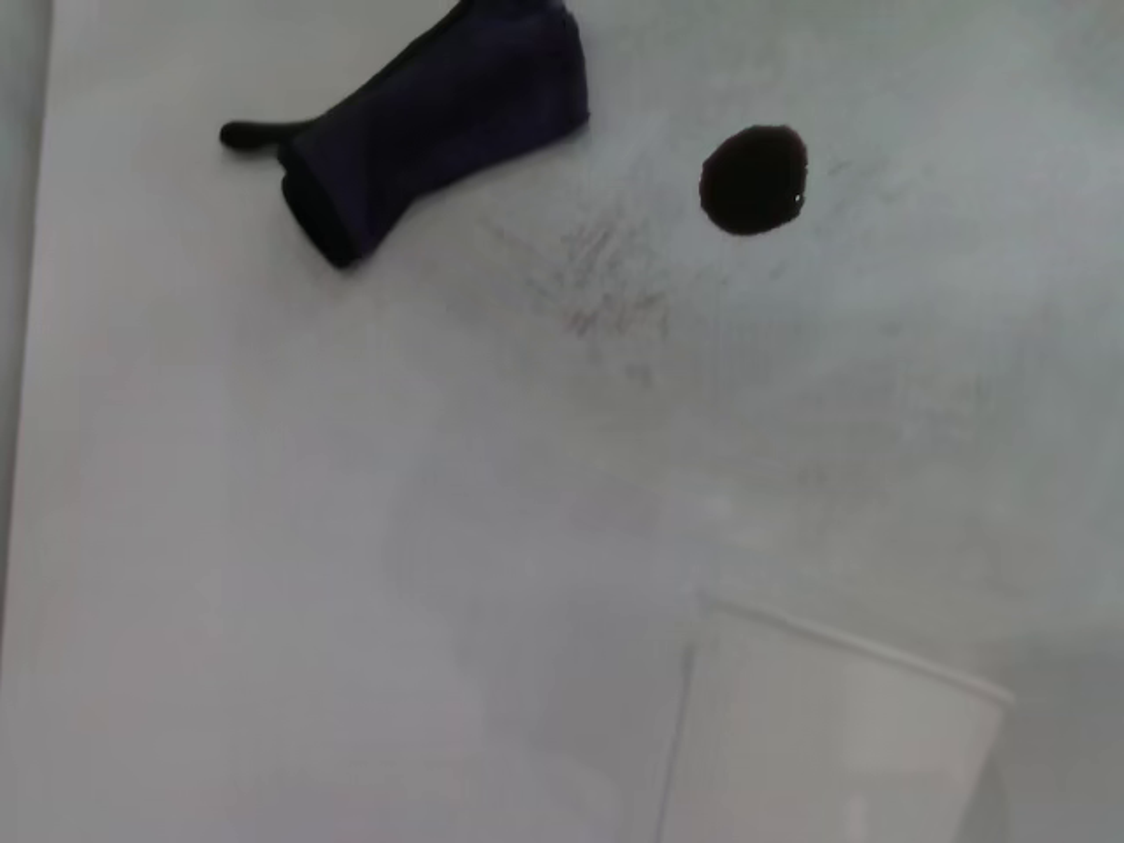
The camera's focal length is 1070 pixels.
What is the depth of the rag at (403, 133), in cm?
38.9
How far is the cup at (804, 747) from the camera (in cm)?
25.5
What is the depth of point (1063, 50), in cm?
31.7
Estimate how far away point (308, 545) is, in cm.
35.6
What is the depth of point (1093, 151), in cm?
30.2
